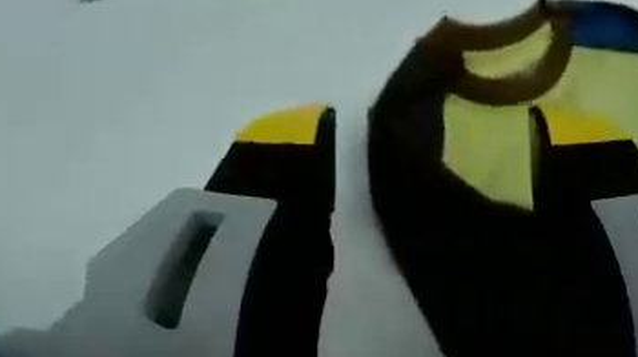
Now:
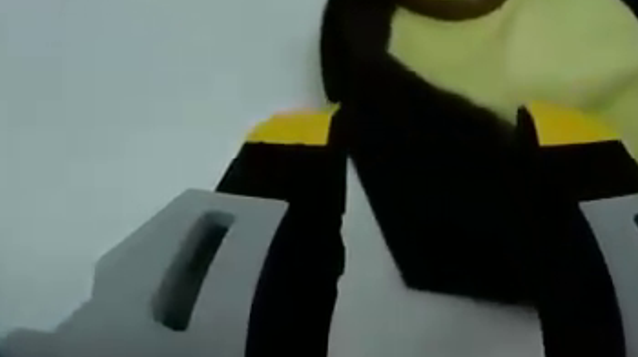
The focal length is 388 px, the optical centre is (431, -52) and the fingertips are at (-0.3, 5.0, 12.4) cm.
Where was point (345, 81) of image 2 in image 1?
[392, 177]
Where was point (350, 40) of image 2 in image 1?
[402, 147]
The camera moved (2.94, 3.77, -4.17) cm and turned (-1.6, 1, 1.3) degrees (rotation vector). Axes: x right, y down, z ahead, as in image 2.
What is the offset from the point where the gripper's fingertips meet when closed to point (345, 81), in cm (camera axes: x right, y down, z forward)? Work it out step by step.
Same point in image 1: (392, 177)
Lens distortion: too large to triangulate
Depth by eye ≈ 19.9 cm
Right of the camera ≈ -4.7 cm
Down from the camera ≈ 7.2 cm
From the fingertips = (right, down, depth) - fingertips = (-4.7, 7.2, 19.9) - (-0.3, 5.0, 12.4) = (-4.4, 2.2, 7.5) cm
Between the fingers? no
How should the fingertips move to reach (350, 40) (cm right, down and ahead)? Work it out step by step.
Same point in image 1: (402, 147)
Lens distortion: too large to triangulate
Depth by eye ≈ 21.1 cm
Right of the camera ≈ -4.5 cm
Down from the camera ≈ 5.2 cm
From the fingertips = (right, down, depth) - fingertips = (-4.5, 5.2, 21.1) - (-0.3, 5.0, 12.4) = (-4.2, 0.2, 8.7) cm
Between the fingers? no
